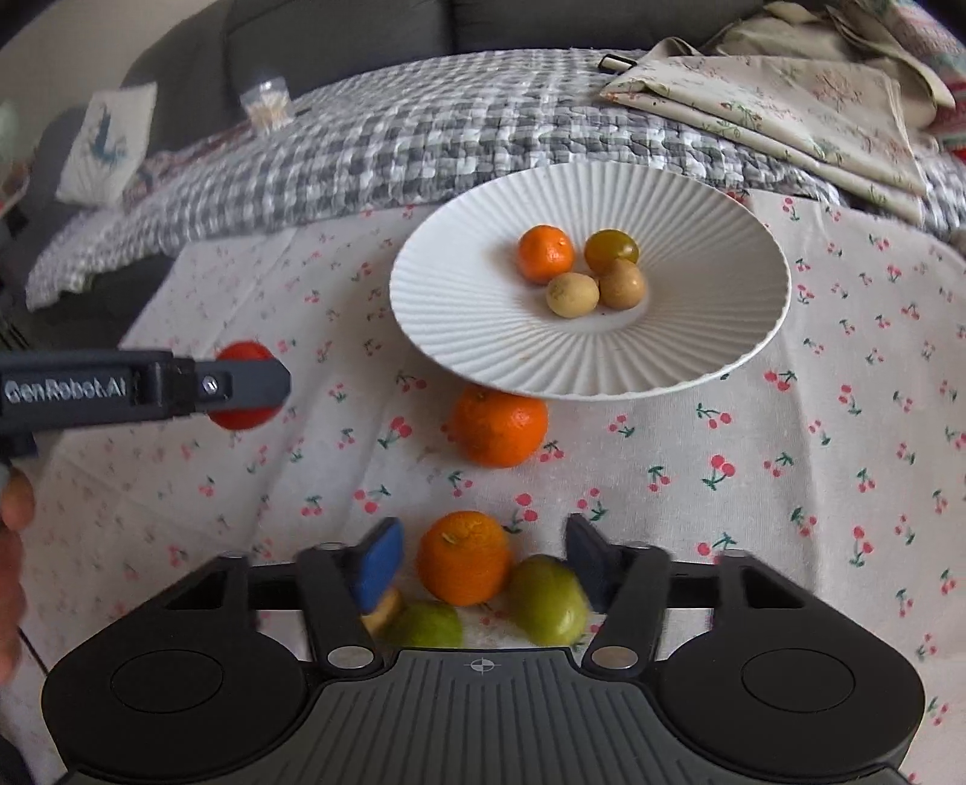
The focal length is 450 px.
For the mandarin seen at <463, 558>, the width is 34 millimeters.
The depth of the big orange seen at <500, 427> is 183 millimeters.
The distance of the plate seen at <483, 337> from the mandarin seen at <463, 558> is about 108 millimeters.
